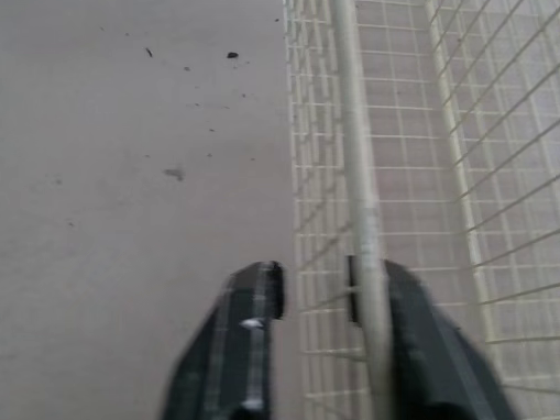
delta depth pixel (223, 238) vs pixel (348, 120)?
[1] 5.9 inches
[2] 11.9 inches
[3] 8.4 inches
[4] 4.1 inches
[4] 4.1 inches
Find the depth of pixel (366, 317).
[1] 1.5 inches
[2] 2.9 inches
[2] 2.9 inches
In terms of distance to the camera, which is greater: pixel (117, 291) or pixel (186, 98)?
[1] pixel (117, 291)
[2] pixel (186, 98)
[2] pixel (186, 98)
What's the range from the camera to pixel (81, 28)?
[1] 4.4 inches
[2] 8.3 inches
[2] 8.3 inches
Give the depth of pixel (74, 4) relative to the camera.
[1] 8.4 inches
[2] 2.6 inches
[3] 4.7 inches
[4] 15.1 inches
[1] 8.4 inches
